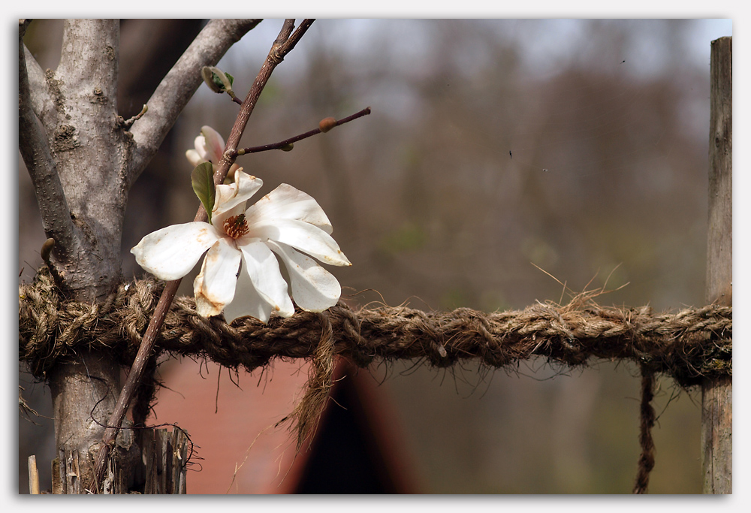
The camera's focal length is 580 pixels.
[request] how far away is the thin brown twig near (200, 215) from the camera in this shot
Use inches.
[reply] About 14.9 inches.
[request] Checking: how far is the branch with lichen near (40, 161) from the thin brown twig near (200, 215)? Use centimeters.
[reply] I'd say 11.3 centimeters.
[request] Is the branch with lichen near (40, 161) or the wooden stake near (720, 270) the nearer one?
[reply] The branch with lichen is nearer.
